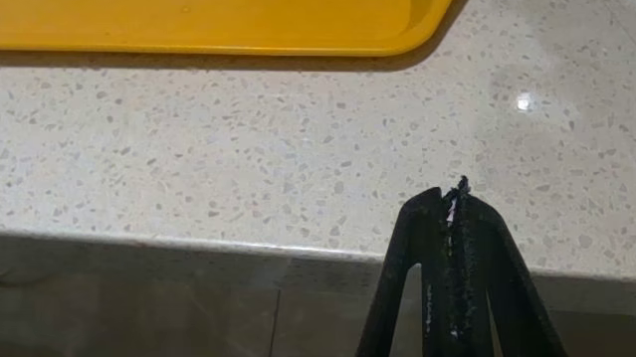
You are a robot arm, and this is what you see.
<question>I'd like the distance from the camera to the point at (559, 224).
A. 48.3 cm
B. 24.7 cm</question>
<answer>B. 24.7 cm</answer>
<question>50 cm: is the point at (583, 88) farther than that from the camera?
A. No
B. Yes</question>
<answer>A. No</answer>
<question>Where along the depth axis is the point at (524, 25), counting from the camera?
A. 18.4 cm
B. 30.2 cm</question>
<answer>B. 30.2 cm</answer>
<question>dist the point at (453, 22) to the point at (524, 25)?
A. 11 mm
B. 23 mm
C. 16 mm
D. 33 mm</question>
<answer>D. 33 mm</answer>
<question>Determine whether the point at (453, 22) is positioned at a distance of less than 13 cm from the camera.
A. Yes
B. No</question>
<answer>B. No</answer>
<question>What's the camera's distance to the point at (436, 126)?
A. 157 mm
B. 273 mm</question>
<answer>B. 273 mm</answer>
